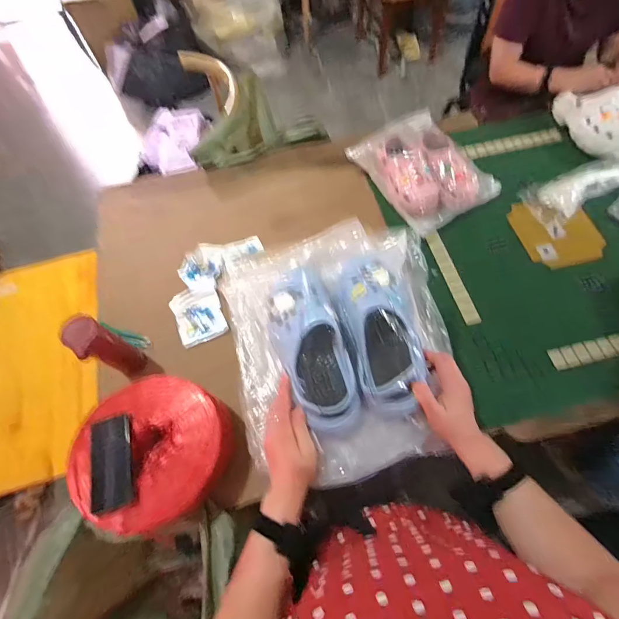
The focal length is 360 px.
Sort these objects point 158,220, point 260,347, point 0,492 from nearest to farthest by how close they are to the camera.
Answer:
point 260,347, point 0,492, point 158,220

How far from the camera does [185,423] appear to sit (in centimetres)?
69.2

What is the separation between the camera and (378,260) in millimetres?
579

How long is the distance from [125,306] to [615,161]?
5.360ft

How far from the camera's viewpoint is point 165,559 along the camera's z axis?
0.990 m

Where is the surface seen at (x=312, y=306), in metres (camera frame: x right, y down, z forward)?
(0.005, -0.005, 0.531)

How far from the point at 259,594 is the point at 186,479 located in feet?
0.956

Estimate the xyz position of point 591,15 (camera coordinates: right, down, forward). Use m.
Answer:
(0.976, -1.019, 1.234)

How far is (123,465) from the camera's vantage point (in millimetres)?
657

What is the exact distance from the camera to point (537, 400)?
0.810 m

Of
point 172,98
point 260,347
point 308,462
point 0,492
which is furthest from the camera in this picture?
point 172,98

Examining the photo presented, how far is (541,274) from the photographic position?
3.172 ft

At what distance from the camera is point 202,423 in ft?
2.262

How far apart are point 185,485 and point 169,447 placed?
0.078 m

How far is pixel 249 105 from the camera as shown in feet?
4.122

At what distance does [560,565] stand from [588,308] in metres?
0.761

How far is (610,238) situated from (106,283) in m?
1.514

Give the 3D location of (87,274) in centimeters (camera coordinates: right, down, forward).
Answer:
(-61.2, -9.6, 98.4)

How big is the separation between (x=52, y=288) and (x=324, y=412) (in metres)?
0.891

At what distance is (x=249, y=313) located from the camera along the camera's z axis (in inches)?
24.58

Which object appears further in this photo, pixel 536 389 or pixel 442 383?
pixel 536 389

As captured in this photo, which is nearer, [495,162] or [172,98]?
[495,162]

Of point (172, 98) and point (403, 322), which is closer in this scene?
point (403, 322)
